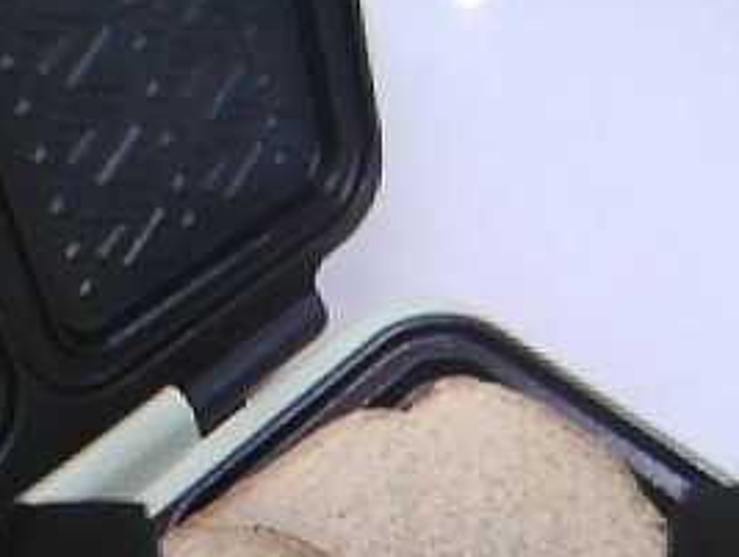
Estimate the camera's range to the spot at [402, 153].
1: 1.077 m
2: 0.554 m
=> 2: 0.554 m
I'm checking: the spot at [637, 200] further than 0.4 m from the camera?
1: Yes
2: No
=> 1: Yes
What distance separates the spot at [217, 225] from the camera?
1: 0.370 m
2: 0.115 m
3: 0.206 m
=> 1: 0.370 m
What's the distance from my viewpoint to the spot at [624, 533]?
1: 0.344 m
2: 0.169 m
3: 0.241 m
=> 1: 0.344 m
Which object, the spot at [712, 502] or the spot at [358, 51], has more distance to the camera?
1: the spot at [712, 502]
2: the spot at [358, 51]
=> 2: the spot at [358, 51]
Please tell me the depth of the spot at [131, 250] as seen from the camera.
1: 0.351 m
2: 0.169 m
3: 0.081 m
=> 1: 0.351 m
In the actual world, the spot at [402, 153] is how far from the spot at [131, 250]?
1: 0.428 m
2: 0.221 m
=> 2: 0.221 m
